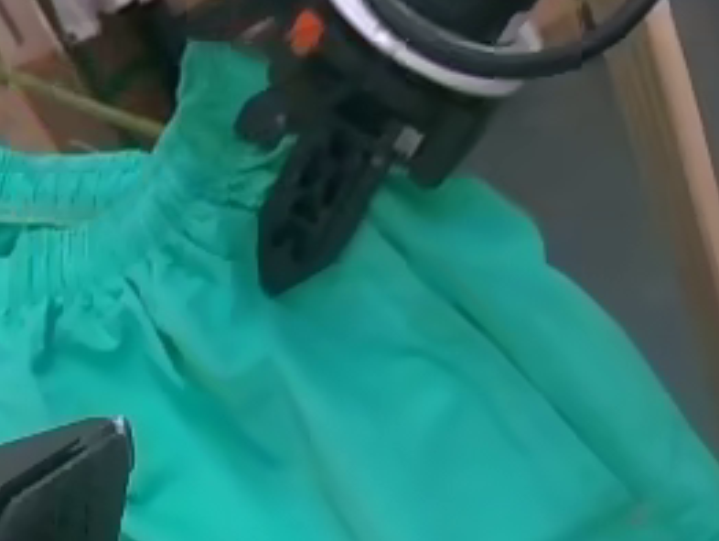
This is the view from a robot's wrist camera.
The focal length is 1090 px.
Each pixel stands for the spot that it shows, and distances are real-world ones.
est. distance the spot at (327, 281) to the spot at (80, 254)	0.08 m
lens-to-spot at (289, 53) distance	0.30 m
the spot at (289, 53) ↔ the spot at (638, 385) distance	0.16 m
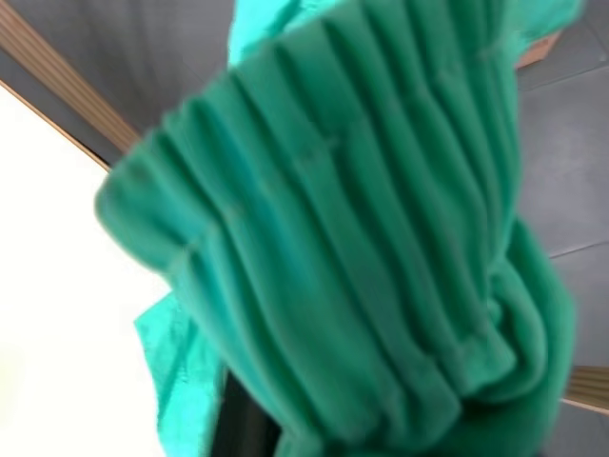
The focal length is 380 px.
est. distance the spot at (235, 219) to the spot at (333, 367)	0.03 m
lens-to-spot at (41, 212) distance	0.32 m
the spot at (261, 96) ↔ the spot at (134, 214) distance	0.03 m
